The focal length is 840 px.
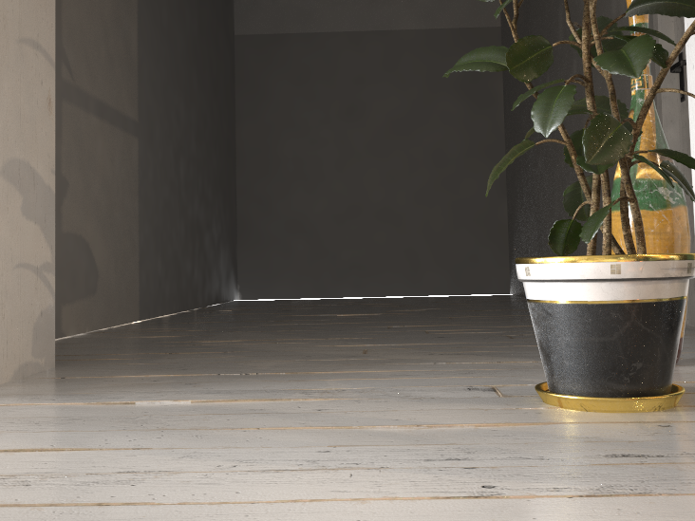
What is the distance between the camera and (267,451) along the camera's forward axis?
133cm

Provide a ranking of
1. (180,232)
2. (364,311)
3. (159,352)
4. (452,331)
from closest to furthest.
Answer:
(159,352)
(452,331)
(364,311)
(180,232)

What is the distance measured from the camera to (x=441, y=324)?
13.5 ft

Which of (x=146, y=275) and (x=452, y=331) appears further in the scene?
(x=146, y=275)

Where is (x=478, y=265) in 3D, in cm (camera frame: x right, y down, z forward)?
(127, 4, 811)

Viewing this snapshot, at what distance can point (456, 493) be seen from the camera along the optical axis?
1.06 meters

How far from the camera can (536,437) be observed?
4.57 feet

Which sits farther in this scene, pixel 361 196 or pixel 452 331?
pixel 361 196

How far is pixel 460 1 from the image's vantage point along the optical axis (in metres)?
8.14

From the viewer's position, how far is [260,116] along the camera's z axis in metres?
8.23

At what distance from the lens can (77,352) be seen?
3076mm

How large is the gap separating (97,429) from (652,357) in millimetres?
1040

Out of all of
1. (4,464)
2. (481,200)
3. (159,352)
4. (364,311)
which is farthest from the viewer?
(481,200)

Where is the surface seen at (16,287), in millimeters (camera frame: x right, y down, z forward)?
(-908, 72, 2328)

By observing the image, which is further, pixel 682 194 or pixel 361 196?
pixel 361 196

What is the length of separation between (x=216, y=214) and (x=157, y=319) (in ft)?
7.24

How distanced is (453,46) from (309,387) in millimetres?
6675

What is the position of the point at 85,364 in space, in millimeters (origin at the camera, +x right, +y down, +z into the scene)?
(-815, 324, 2654)

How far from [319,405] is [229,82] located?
657cm

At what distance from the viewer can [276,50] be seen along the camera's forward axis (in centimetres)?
823

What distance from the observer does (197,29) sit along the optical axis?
21.7 feet

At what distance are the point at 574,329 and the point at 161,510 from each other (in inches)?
35.2

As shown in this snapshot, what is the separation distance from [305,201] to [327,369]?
5.92 meters
